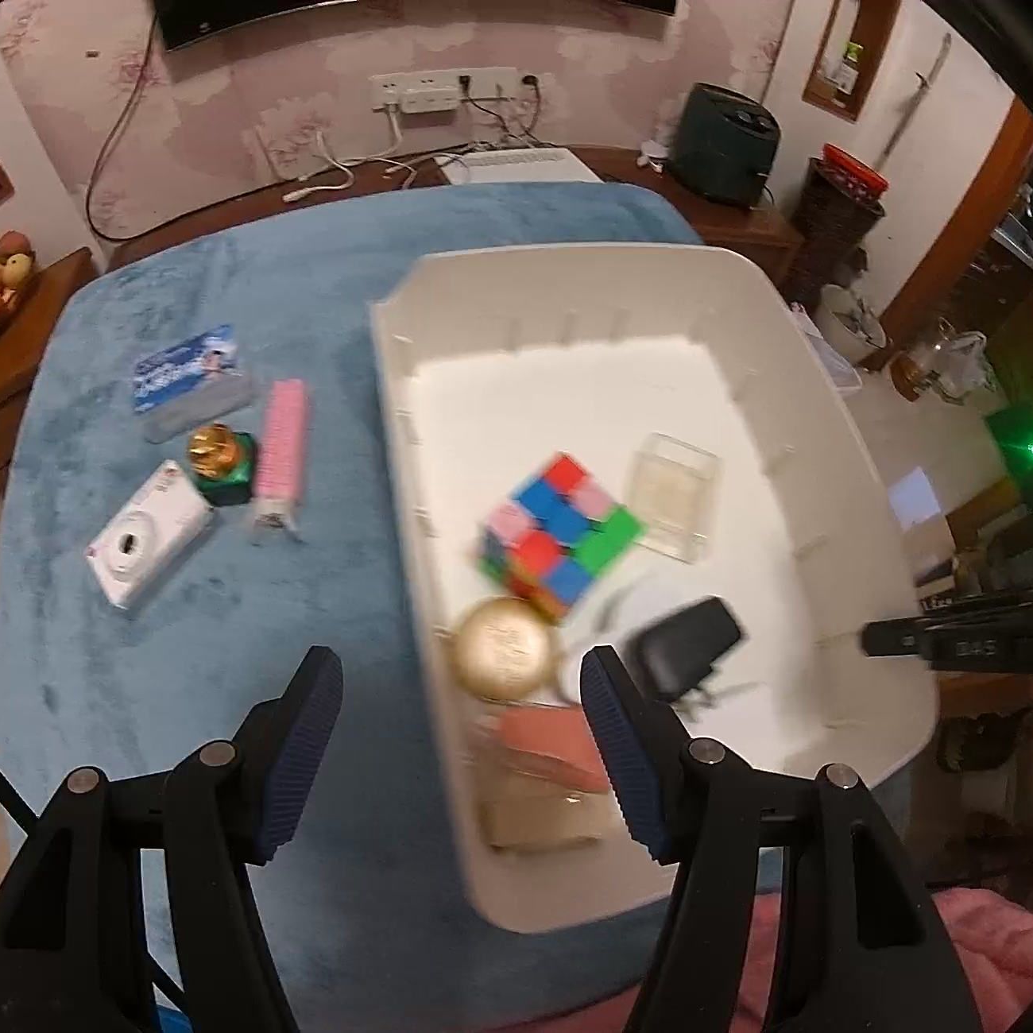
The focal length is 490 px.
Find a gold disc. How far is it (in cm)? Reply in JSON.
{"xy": [503, 647], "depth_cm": 23.3}
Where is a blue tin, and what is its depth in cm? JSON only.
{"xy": [189, 380], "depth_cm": 27.6}
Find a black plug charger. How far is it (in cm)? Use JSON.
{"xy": [686, 647], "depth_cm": 20.4}
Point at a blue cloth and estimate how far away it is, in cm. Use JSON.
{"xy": [178, 698], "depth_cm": 24.0}
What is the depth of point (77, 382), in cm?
32.5
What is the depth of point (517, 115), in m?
0.853
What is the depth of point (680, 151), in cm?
85.1
